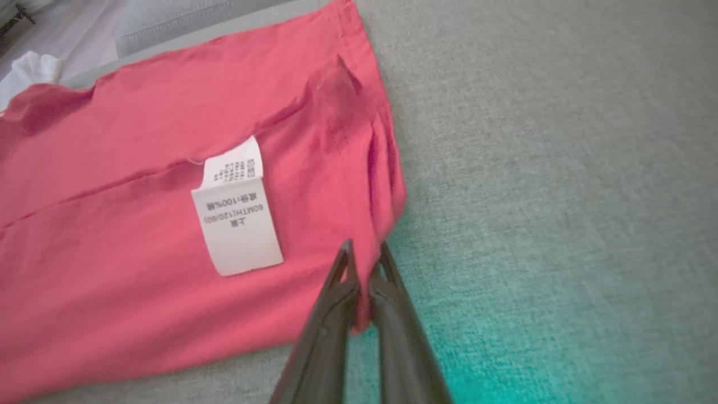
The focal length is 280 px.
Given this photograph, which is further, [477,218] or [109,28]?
[109,28]

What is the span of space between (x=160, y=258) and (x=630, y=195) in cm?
18.2

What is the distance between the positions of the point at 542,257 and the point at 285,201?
0.097m

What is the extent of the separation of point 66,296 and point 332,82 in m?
0.138

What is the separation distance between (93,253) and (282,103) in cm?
10.9

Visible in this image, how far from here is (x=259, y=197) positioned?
0.103m

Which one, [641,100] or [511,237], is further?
[641,100]

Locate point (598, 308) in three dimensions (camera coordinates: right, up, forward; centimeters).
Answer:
(7.8, -3.4, 8.5)

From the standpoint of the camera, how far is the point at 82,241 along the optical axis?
0.392 feet

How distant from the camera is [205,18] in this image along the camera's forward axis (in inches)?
16.87

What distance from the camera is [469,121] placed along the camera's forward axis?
132 millimetres

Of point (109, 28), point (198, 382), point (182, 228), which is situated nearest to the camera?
point (198, 382)

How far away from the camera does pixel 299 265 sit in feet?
0.326

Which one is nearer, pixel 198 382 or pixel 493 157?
pixel 198 382

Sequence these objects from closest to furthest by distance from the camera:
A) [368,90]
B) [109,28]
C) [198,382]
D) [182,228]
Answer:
[198,382] < [182,228] < [368,90] < [109,28]

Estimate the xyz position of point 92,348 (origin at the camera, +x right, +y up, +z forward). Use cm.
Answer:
(-9.7, -5.3, 9.3)

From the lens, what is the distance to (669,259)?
0.089m

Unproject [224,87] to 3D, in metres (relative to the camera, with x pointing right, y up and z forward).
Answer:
(-0.080, 0.068, 0.171)

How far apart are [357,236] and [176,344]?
7.4 centimetres

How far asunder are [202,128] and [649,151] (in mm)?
207

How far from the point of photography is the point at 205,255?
4.14 inches

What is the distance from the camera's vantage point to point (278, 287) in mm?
96

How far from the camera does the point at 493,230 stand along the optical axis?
0.338ft
